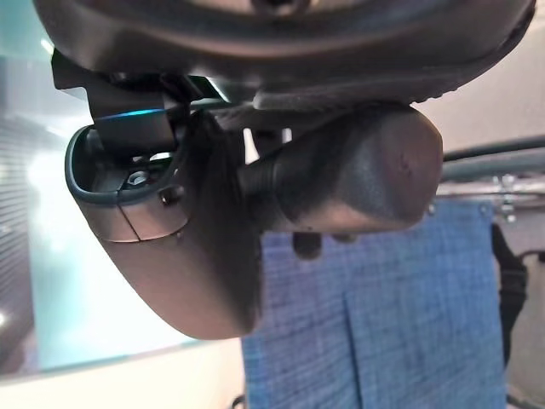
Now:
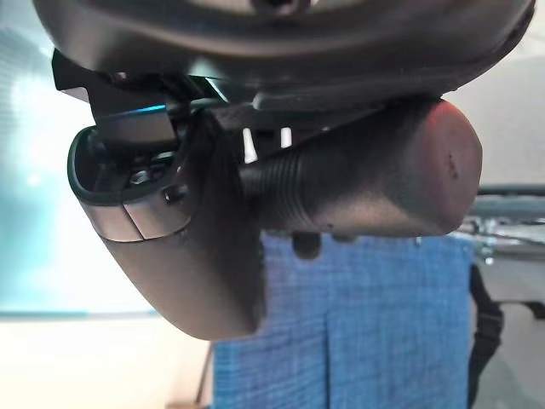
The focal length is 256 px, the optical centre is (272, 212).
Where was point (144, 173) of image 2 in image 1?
on the gripper
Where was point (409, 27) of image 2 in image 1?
on the gripper
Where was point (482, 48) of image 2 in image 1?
on the gripper
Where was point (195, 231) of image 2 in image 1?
on the gripper
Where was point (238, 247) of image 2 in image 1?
on the gripper
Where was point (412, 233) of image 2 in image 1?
on the gripper
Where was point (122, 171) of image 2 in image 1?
on the gripper
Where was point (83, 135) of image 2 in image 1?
on the gripper
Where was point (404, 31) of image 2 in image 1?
on the gripper
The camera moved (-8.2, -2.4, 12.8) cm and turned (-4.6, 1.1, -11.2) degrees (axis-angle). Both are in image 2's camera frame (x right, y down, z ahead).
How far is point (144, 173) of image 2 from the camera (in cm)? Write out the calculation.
In image 1: it moves with the camera, so can't triangulate
Depth by eye ≈ 5.7 cm
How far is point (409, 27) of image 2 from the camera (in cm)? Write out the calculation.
In image 1: it moves with the camera, so can't triangulate
Depth by eye ≈ 3.9 cm
